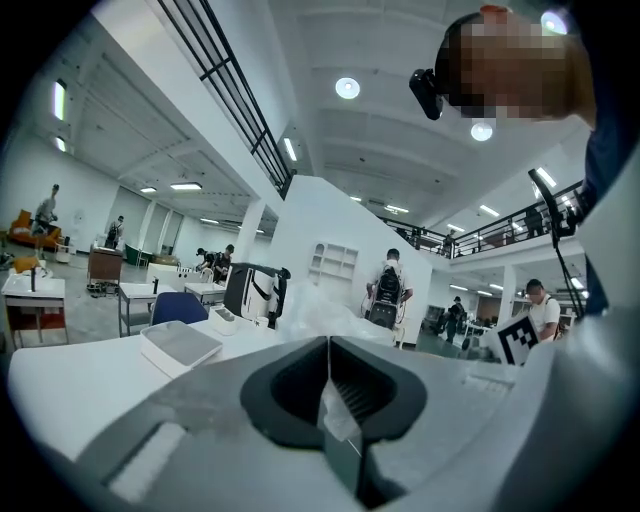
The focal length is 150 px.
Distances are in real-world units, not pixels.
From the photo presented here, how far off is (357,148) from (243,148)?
4.200 m

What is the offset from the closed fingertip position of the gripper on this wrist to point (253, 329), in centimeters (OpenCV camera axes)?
(-43.7, 37.0, 71.8)

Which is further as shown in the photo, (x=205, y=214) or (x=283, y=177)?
(x=205, y=214)

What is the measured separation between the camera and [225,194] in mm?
3317

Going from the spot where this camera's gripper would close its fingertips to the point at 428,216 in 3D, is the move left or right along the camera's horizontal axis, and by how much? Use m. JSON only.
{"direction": "right", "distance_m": 5.292}

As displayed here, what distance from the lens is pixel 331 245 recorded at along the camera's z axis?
3197 mm

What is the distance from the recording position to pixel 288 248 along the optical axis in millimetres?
3351

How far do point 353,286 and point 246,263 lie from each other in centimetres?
210.4

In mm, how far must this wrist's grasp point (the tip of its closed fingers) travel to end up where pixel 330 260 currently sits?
3099

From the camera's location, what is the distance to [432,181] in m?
4.666

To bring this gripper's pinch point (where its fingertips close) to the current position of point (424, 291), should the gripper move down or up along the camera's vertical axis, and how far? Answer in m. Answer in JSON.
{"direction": "down", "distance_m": 0.667}

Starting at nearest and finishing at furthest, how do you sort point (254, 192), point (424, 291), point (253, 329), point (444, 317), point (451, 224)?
point (253, 329)
point (254, 192)
point (424, 291)
point (444, 317)
point (451, 224)

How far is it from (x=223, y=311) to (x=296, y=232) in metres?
2.810

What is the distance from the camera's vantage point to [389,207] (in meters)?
6.900

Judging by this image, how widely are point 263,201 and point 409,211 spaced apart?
7.305 meters

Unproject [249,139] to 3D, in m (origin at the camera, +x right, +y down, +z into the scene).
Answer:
(-1.232, -2.012, 1.963)

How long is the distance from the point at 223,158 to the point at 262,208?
129.4 cm

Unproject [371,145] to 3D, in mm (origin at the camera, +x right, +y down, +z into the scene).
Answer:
(1581, -3812, 4172)

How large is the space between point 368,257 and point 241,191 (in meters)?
3.229

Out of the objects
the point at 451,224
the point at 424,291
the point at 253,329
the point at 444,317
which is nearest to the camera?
the point at 253,329

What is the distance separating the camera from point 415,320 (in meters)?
3.001

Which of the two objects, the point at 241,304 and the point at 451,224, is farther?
the point at 451,224

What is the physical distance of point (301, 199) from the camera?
3.507 meters

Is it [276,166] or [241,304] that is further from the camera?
[276,166]

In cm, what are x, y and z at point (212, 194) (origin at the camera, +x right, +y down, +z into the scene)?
(-300.5, -178.4, 335.2)

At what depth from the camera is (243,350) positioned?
0.587m

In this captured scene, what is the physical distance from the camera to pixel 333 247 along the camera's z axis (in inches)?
126.62
